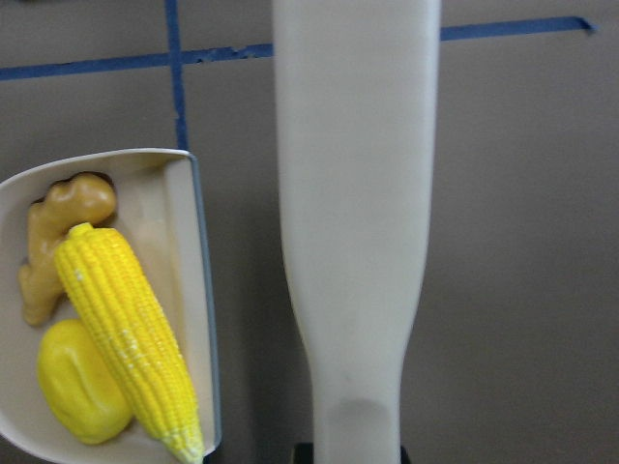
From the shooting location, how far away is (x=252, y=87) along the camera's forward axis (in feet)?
1.20

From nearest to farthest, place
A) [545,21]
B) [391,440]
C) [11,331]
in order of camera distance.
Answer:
1. [391,440]
2. [545,21]
3. [11,331]

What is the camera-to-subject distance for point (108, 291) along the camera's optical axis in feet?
1.04

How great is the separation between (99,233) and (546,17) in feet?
1.23

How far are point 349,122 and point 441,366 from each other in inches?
12.15

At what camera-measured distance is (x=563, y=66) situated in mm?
342

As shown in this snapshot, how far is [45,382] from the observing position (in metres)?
0.33

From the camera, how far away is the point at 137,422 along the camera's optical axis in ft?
1.15

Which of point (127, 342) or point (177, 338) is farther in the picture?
point (177, 338)

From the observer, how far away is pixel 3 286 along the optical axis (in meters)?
0.37

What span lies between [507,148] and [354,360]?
276 mm

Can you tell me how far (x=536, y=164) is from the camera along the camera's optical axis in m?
0.35

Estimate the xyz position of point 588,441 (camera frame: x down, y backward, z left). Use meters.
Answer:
(0.180, -0.379, -0.237)

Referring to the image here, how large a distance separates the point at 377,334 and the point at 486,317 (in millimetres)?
268

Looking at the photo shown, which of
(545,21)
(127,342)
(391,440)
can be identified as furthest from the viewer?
(545,21)

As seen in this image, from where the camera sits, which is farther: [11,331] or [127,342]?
[11,331]

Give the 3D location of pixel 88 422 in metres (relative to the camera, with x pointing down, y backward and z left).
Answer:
(0.142, -0.328, 0.163)

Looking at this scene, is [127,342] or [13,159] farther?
[13,159]

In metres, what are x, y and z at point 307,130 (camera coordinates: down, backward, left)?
(-0.030, -0.136, 0.001)

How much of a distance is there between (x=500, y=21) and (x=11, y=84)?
1.332 ft

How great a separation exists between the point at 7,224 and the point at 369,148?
35.1 centimetres

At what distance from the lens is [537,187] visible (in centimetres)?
35.6

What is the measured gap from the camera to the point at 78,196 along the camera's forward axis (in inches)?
13.36
